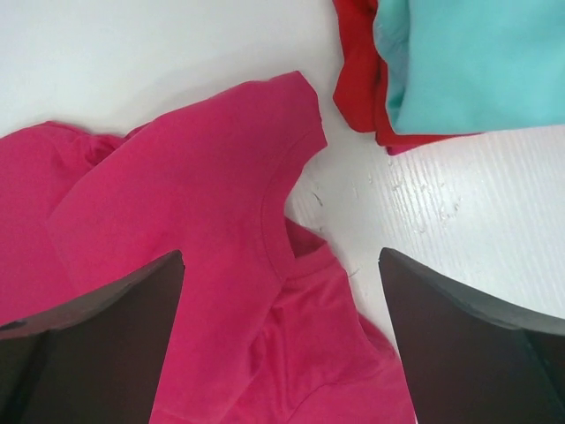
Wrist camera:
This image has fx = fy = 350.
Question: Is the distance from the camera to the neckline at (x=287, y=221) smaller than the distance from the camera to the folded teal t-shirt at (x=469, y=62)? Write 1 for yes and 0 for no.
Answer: 0

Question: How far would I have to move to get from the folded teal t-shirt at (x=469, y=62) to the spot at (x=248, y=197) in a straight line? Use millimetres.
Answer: approximately 157 mm

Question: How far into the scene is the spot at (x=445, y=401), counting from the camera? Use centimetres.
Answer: approximately 9.1 cm

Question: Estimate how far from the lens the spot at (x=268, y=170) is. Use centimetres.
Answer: approximately 24.1 cm

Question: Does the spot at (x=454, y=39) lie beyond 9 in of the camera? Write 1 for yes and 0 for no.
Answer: 0

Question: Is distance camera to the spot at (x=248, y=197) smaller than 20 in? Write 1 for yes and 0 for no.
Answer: 1

